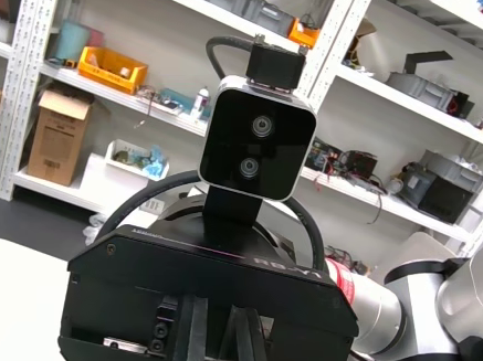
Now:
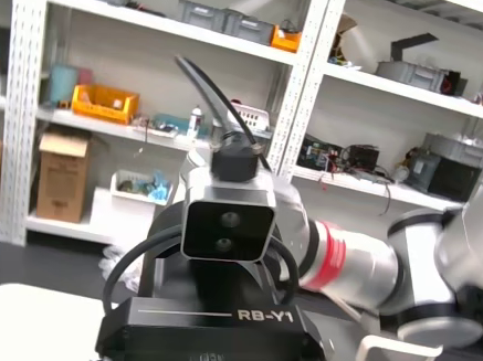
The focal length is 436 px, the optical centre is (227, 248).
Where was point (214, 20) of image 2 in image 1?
[236, 2]
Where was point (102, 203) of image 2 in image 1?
[95, 170]
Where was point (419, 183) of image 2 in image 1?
[411, 198]
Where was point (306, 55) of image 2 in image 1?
[322, 53]
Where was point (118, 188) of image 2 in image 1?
[114, 157]
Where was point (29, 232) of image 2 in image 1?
[16, 188]
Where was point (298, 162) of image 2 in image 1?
hidden
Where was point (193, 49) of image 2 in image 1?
[210, 28]
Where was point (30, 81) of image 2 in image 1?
[39, 33]
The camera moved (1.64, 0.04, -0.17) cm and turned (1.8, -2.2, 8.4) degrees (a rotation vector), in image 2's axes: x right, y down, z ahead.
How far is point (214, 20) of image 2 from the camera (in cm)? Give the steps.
Match in image 1: (236, 2)
Lens distortion: small
Without the rotation = (236, 2) rotated by (-1.8, 2.2, -8.4) degrees = (218, 20)
Shift in x = 218 − 214 = 4 px, too small to triangulate
Estimated depth ≈ 214.2 cm
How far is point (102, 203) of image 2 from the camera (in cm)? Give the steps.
Match in image 1: (95, 170)
Lens distortion: small
Without the rotation = (95, 170) rotated by (-1.8, 2.2, -8.4) degrees = (105, 203)
Shift in x = 105 − 102 = 3 px, too small to triangulate
Estimated depth ≈ 247.4 cm
